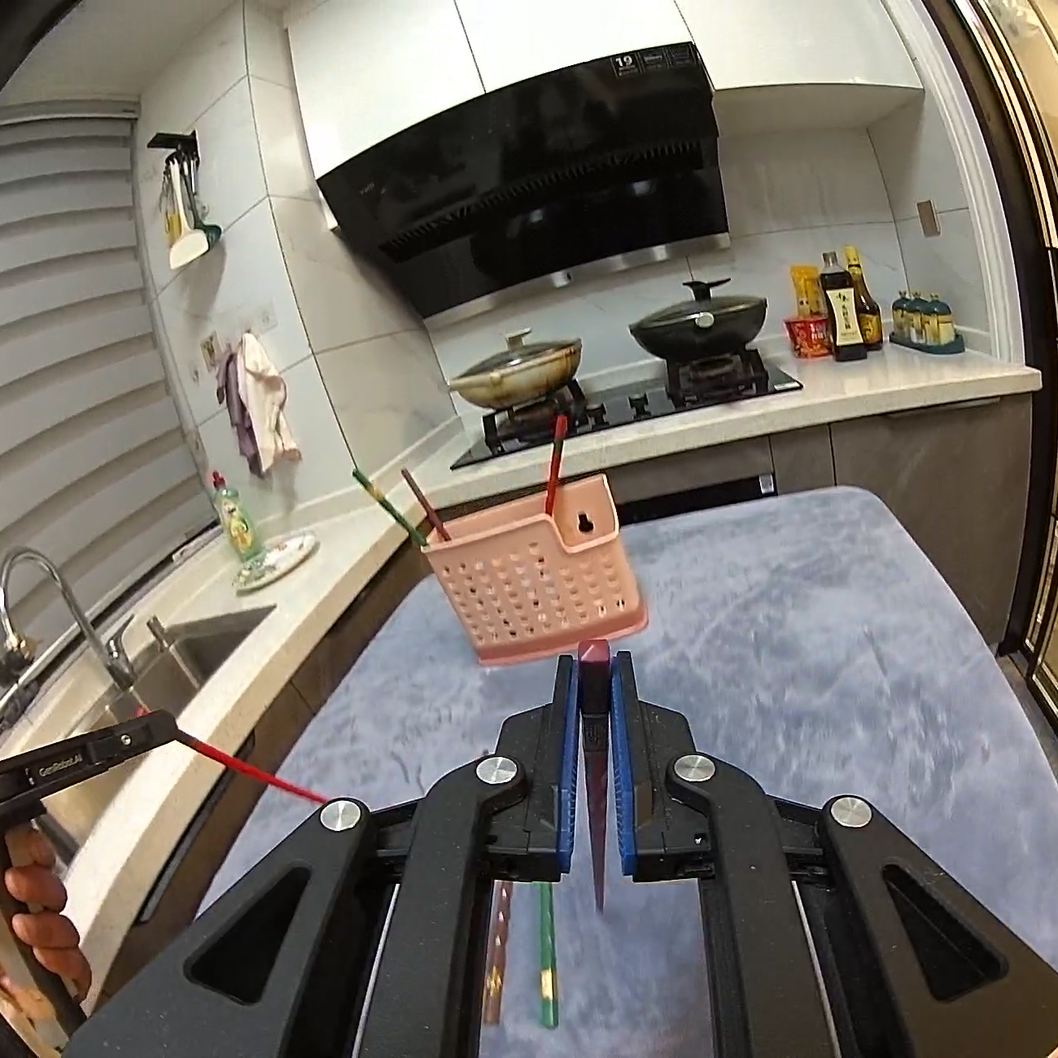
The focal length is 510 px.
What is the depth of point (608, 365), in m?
1.390
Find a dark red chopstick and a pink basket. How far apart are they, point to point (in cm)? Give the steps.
Dark red chopstick: at (559, 431), depth ≈ 47.1 cm
Pink basket: at (532, 585), depth ≈ 47.1 cm
Offset in the image plane ≈ 14.8 cm
Depth offset = 47.1 − 47.1 = 0.0 cm
Total distance = √(offset in the image plane² + depth offset²) = √(14.8² + 0.0²) = 14.8 cm
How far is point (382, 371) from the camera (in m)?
1.121
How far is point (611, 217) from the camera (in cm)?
108.0
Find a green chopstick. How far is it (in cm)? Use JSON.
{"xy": [545, 971], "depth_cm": 21.4}
